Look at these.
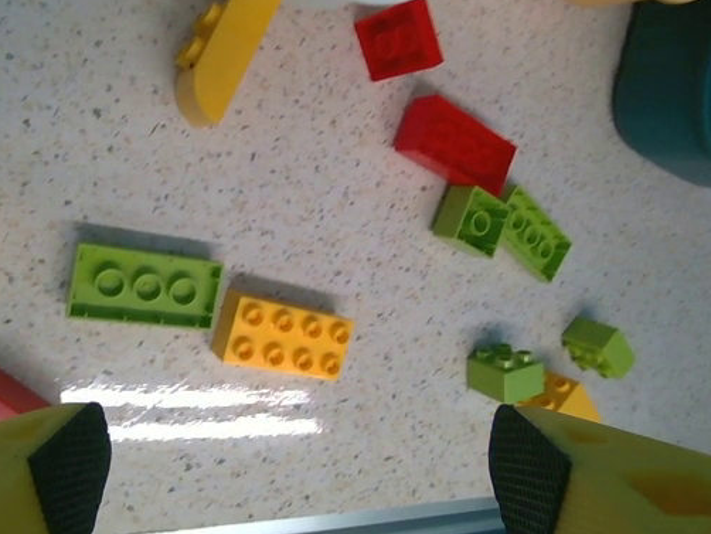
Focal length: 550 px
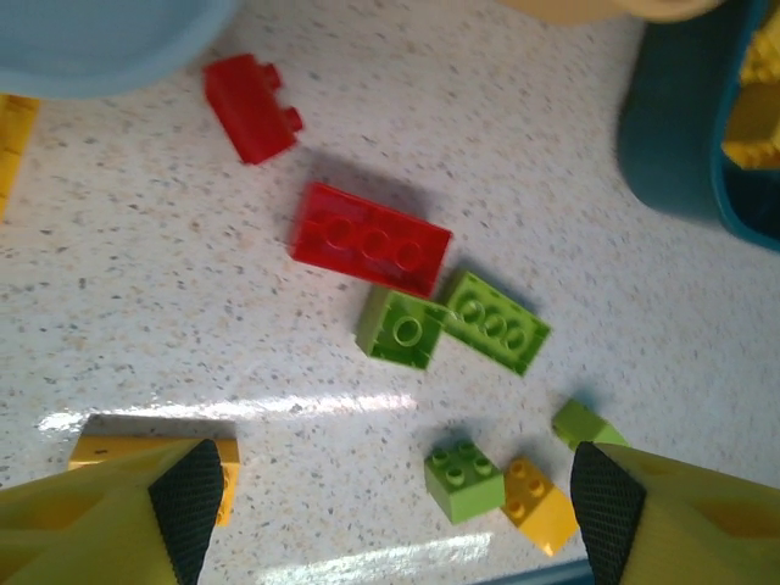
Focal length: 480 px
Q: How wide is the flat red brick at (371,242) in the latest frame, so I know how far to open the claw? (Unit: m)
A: Just about 0.031 metres.
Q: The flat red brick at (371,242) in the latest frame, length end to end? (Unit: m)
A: That's around 0.066 metres.
